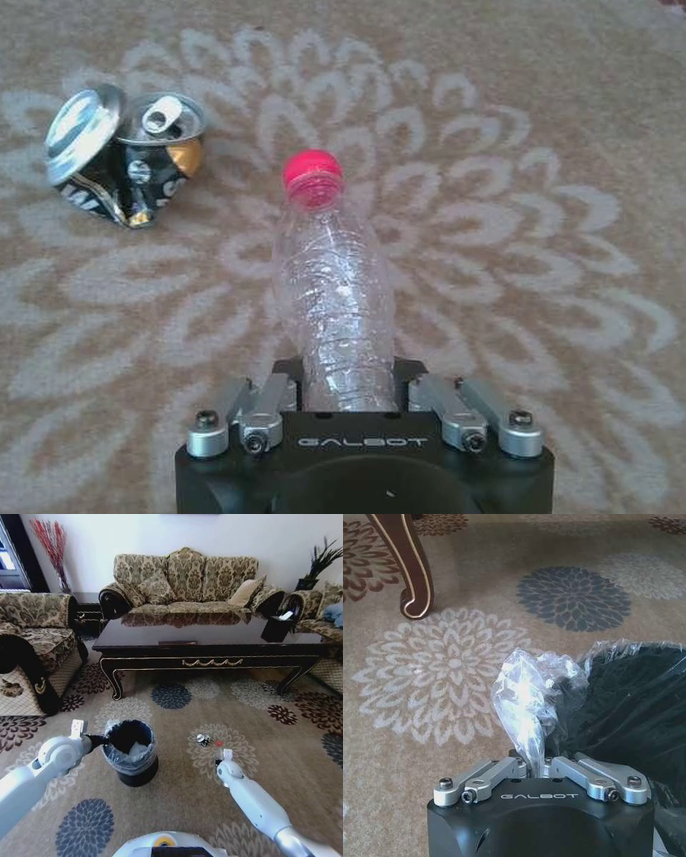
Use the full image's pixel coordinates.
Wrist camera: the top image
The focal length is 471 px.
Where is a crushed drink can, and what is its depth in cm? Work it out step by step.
Pixel: (126, 151)
Endpoints: (45, 145), (199, 167)
Size in the image = sqrt((199 - 45)**2 + (167 - 145)**2) = 156 px
Physical size ~ 8.5 cm
Distance from the camera = focal length * physical size / size in the image = 471 * 8.5 / 156 = 25.7 cm
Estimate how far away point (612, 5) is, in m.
0.533
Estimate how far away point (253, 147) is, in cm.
31.5
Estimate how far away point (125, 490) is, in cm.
19.7
